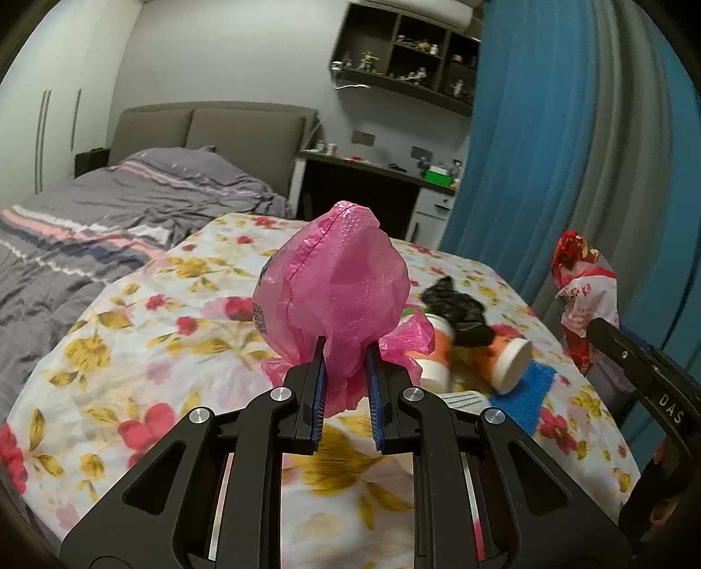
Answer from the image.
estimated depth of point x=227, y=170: 143.9 cm
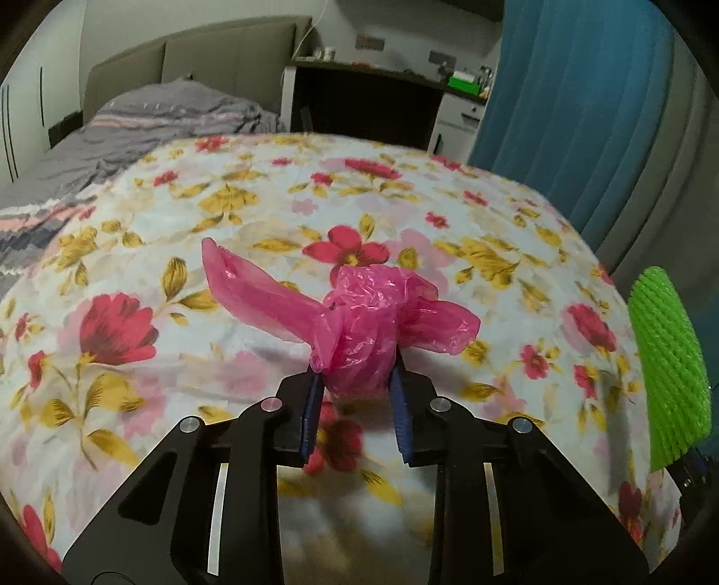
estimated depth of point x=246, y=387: 13.0 cm
